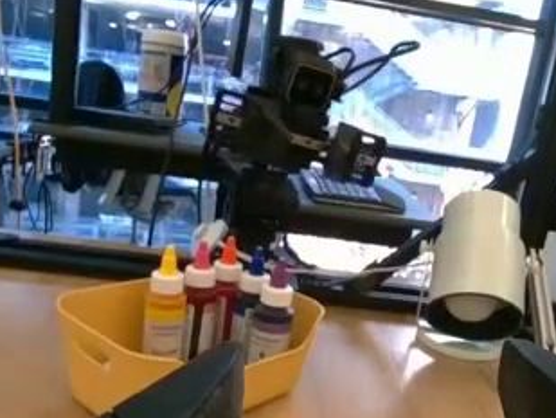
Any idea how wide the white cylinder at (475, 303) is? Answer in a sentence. The estimated width of the white cylinder at (475, 303) is 3.8 inches.
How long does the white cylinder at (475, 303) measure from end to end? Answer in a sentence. A ruler laid along the white cylinder at (475, 303) would read about 6.5 inches.
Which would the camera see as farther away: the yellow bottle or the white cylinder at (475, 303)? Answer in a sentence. Measured from the camera, the farther of the yellow bottle and the white cylinder at (475, 303) is the white cylinder.
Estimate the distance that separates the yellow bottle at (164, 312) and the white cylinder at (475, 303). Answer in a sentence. Measured point to point, the yellow bottle at (164, 312) and the white cylinder at (475, 303) are 13.4 inches apart.
